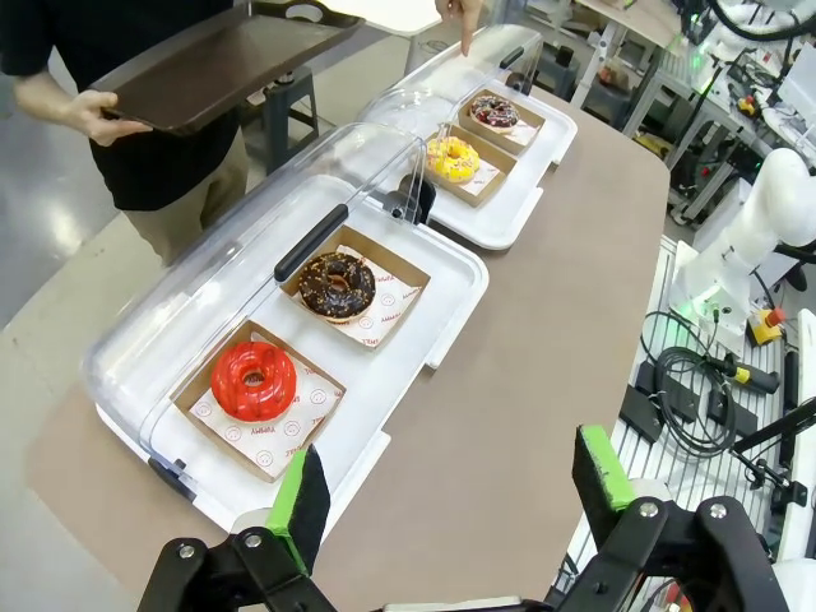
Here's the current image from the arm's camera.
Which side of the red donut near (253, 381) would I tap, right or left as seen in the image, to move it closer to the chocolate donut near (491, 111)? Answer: left
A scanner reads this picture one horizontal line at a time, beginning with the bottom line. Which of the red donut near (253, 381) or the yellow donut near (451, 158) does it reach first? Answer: the red donut
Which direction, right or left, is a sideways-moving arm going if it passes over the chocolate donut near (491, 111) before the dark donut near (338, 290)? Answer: left
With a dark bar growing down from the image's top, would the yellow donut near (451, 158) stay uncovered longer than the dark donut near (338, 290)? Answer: no
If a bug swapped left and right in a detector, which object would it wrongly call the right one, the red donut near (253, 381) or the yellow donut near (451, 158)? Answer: the red donut
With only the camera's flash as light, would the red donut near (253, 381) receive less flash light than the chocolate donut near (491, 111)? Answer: no
